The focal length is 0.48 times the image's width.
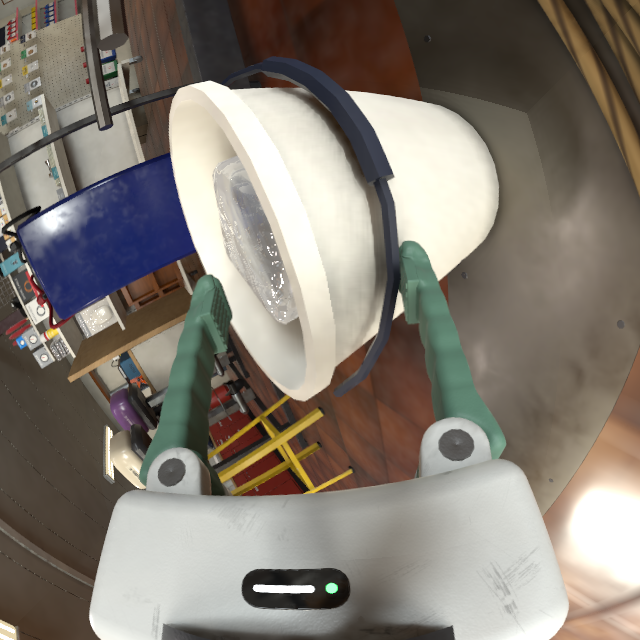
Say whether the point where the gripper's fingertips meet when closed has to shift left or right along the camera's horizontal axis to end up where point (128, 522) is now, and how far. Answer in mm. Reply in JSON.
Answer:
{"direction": "left", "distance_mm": 38}

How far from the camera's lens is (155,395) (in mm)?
2068

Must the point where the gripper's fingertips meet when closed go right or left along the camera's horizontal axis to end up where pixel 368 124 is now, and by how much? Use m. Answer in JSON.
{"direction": "right", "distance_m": 0.030}

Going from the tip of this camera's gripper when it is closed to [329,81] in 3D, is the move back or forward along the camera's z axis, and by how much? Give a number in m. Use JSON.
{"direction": "back", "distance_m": 0.042}

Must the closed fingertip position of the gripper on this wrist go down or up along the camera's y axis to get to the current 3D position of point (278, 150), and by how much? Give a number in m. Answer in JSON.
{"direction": "up", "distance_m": 0.060}

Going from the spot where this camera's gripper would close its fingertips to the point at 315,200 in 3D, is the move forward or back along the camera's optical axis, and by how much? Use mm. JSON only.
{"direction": "back", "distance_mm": 35}

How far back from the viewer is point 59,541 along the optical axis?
1573 mm

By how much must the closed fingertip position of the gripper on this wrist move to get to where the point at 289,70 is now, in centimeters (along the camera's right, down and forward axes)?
(-1.3, -12.9, -3.4)

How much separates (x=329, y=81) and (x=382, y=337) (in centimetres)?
15.1

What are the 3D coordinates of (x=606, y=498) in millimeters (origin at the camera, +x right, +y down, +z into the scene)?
(421, 262, 251)

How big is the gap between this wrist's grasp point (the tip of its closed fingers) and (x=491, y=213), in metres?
0.228

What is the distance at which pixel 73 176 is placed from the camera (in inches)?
64.12

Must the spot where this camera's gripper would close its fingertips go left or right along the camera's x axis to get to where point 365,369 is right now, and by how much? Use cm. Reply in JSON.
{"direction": "right", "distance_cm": 3.5}

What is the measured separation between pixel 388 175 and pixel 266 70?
119 millimetres

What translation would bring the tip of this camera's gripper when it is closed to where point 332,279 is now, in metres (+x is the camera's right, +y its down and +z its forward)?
(0.012, 0.001, -0.021)

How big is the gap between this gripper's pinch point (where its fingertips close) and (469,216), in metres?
0.165

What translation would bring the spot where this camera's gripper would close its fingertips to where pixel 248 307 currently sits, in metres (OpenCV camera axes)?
(-0.081, 0.007, 0.191)

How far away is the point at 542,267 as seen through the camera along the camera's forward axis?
26.5 cm

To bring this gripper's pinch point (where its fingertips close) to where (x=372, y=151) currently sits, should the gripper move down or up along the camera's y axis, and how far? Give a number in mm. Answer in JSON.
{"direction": "up", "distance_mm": 60}
